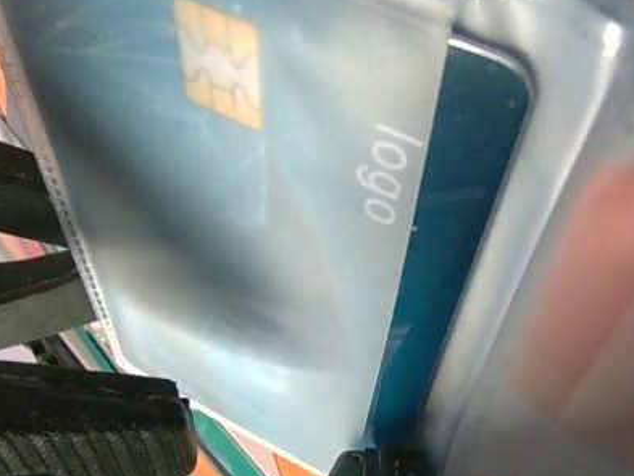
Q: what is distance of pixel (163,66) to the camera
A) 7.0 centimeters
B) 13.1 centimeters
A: A) 7.0 centimeters
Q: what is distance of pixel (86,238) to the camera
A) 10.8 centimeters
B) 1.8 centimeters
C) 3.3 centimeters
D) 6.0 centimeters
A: A) 10.8 centimeters
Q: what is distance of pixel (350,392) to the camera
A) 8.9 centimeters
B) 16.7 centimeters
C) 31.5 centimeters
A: A) 8.9 centimeters
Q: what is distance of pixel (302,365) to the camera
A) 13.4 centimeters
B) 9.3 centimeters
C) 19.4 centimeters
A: B) 9.3 centimeters
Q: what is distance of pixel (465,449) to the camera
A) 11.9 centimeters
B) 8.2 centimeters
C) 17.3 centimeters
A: B) 8.2 centimeters
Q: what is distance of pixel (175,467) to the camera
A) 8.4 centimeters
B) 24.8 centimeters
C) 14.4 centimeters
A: A) 8.4 centimeters
